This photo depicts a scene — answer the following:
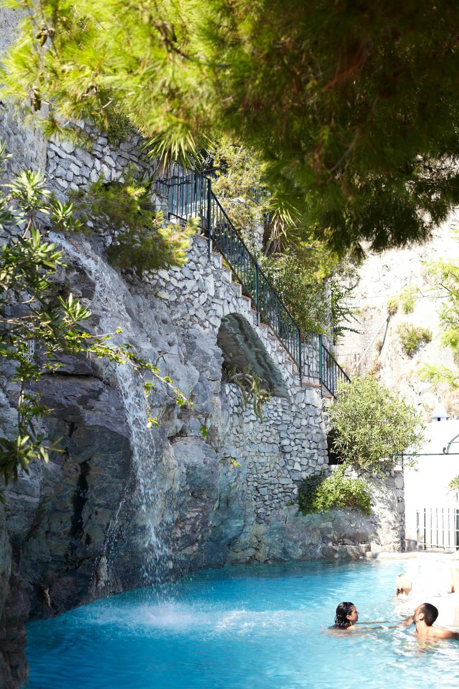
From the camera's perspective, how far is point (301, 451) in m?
14.5

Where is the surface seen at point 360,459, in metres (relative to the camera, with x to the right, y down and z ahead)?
(2.81, 2.46, 14.23)

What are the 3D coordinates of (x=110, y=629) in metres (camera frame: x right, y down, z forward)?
(-1.27, 3.05, 7.09)

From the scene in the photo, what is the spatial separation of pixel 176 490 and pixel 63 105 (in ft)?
22.8

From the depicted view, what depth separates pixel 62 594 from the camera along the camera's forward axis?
7742mm

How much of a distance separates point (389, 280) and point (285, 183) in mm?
28677

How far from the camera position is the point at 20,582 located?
5.44 metres

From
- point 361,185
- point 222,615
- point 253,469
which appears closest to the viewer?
point 361,185

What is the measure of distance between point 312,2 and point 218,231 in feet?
36.8

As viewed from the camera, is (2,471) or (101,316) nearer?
(2,471)

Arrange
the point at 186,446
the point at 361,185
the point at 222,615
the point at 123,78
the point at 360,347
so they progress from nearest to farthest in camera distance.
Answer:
1. the point at 123,78
2. the point at 361,185
3. the point at 222,615
4. the point at 186,446
5. the point at 360,347

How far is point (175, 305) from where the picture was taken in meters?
11.7

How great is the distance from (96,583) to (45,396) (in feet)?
8.96

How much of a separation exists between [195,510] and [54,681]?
5.15m

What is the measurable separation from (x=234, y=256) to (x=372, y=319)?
17557mm

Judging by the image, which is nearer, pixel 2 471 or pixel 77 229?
pixel 2 471

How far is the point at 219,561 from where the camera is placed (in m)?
11.9

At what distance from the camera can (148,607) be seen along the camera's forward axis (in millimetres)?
8391

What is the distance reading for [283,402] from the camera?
46.9 feet

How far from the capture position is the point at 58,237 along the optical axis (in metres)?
8.72

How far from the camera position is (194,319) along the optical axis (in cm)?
1207

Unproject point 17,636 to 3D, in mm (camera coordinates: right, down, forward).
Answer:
(-1662, 2283, 5188)
